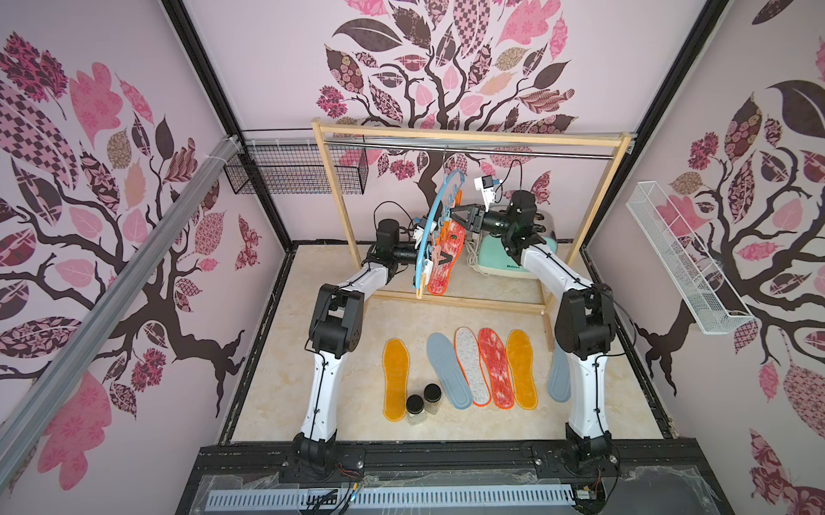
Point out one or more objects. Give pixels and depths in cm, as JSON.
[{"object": "grey blue insole", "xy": [440, 347], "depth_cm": 95.4}, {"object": "orange rimmed grey insole", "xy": [465, 342], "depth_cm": 95.6}, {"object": "white wire basket", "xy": [693, 280], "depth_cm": 78.2}]
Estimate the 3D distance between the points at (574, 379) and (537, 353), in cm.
29.8
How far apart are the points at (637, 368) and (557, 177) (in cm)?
66.3
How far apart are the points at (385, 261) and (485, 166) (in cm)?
49.4
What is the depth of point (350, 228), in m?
0.840
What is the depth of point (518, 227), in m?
0.767
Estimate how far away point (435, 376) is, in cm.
89.6
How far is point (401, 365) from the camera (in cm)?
91.8
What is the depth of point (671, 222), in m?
0.838
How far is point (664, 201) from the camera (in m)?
0.864
